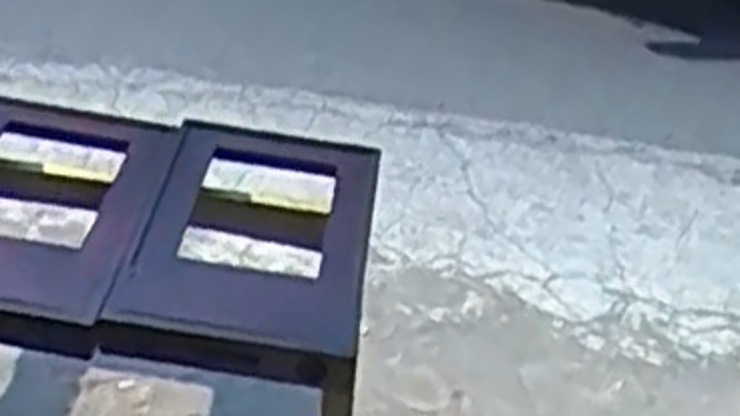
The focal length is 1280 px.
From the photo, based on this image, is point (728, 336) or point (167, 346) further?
point (728, 336)

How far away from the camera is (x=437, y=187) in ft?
8.45

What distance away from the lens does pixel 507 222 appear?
8.485 ft

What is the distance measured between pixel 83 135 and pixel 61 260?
356 millimetres

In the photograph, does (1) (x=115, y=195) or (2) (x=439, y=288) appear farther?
(2) (x=439, y=288)

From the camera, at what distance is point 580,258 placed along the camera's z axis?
249.8 centimetres

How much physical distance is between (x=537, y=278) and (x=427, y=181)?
1.075 ft

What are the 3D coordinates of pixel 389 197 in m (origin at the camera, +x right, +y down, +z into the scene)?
(0.037, -0.019, 2.489)

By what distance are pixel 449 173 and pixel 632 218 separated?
403mm

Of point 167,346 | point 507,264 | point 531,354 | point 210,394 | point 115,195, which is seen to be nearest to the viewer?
point 167,346

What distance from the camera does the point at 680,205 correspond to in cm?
284.4

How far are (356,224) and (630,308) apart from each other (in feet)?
2.71

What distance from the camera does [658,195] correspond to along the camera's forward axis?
292.6 centimetres

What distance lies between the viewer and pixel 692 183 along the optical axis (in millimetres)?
2843

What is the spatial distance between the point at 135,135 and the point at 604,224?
105.6 cm

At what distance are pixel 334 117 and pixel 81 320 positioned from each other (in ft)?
4.52

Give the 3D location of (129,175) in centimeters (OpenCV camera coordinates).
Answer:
(-34.1, -4.6, 180.5)

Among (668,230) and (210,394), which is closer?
(210,394)

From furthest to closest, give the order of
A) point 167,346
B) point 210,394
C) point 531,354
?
point 531,354 > point 210,394 > point 167,346

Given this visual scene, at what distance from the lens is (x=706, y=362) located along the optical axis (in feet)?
7.71

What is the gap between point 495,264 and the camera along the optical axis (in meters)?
2.50

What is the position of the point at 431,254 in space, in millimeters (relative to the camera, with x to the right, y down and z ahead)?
(115, 87, 2422)

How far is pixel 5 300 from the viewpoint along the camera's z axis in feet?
5.01
